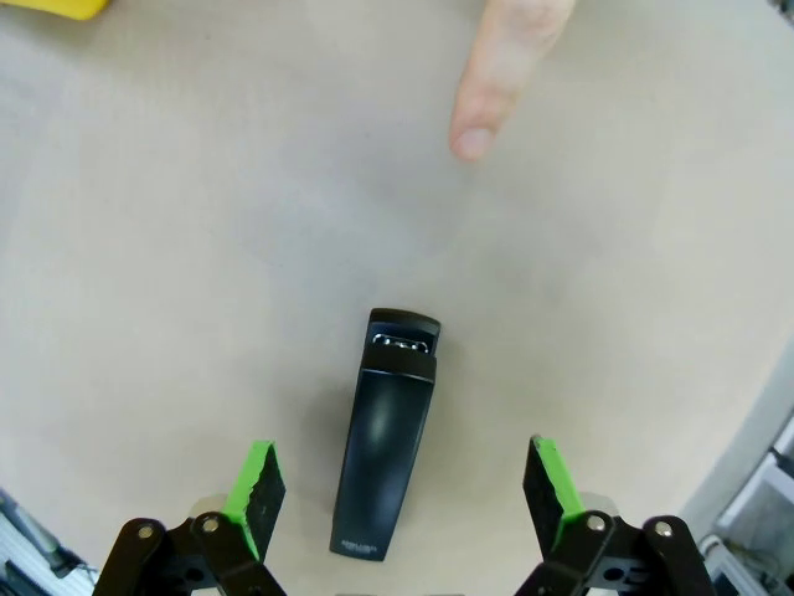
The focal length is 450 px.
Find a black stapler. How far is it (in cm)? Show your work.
Location: (386, 436)
Edge pixels: (349, 428), (420, 442)
Span in the image = √((420 - 349)² + (442 - 428)²) = 72 px
Physical span ≈ 2.7 cm
Depth = focal length · physical span / span in the image = 450 · 2.7 / 72 = 16.9 cm
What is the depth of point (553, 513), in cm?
10.2
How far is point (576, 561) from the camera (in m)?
0.078
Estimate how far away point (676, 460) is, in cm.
21.7
